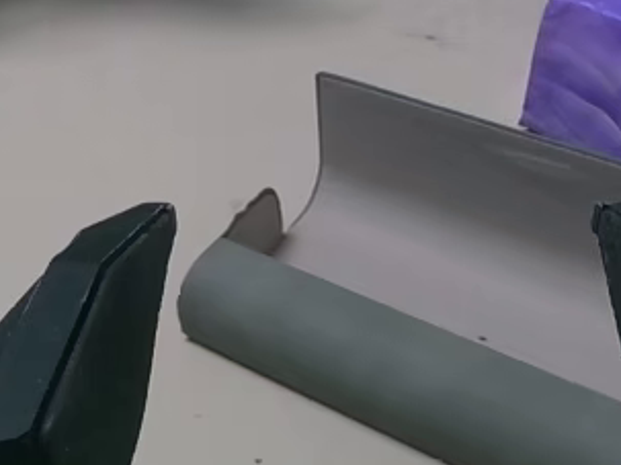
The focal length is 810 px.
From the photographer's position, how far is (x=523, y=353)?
0.802 ft

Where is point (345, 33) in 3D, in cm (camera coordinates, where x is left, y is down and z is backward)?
(-1.8, -10.2, -40.6)

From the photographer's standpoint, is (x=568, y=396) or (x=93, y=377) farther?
(x=568, y=396)

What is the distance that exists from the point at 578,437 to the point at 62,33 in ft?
1.014

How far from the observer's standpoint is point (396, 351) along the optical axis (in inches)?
8.35

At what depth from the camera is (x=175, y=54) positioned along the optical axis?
38.3cm

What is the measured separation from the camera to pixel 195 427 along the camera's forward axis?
8.68 inches

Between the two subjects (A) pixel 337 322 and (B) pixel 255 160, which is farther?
(B) pixel 255 160

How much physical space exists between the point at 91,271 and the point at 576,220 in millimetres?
188

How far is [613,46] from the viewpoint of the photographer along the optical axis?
289mm

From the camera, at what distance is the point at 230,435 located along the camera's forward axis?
21.9 cm

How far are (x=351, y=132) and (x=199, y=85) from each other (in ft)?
0.362

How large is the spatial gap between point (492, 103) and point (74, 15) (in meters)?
0.217

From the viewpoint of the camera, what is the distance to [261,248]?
0.872ft

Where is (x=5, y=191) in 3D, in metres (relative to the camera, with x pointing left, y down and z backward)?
(0.112, -0.015, -0.295)

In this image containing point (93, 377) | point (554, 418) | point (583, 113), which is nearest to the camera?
point (93, 377)

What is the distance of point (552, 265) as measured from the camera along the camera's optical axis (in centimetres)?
26.8

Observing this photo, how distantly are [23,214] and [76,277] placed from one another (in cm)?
19.8

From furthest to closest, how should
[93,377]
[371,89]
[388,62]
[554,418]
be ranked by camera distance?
1. [388,62]
2. [371,89]
3. [554,418]
4. [93,377]

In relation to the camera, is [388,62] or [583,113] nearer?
[583,113]

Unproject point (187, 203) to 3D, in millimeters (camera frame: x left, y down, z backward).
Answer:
(45, -11, -294)

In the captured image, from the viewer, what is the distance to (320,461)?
0.214 m

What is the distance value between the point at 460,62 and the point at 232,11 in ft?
0.409
